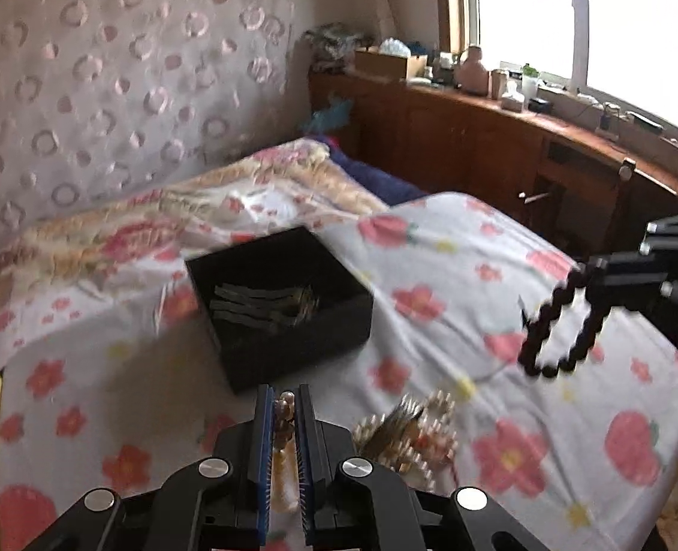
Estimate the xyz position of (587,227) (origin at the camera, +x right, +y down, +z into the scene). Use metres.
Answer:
(1.126, -0.233, 1.374)

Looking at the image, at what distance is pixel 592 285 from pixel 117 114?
6.803ft

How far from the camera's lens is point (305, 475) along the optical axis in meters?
0.07

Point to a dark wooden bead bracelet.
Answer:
[555,334]

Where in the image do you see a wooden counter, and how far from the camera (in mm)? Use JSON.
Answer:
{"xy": [525, 137], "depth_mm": 1247}

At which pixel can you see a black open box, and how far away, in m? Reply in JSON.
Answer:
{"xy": [285, 304], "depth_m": 0.341}

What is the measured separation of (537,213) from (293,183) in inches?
33.52

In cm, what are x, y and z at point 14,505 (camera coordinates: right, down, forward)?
(-25.9, 18.7, 16.6)

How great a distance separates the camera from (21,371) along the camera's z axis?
278 millimetres

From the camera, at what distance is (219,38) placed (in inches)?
65.53

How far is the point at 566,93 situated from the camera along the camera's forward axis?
131.4 centimetres

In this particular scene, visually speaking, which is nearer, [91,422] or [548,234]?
[91,422]

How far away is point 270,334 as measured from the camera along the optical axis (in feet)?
0.85

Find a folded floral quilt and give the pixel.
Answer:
[225,196]

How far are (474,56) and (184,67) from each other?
58.31 inches

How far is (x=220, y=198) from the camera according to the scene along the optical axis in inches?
46.07

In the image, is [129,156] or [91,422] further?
[129,156]

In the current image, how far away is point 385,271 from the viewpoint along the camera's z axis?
1.342ft

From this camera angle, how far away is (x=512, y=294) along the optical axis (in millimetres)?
381

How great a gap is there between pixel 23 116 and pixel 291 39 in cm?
158.1

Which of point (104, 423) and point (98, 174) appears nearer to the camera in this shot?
point (104, 423)
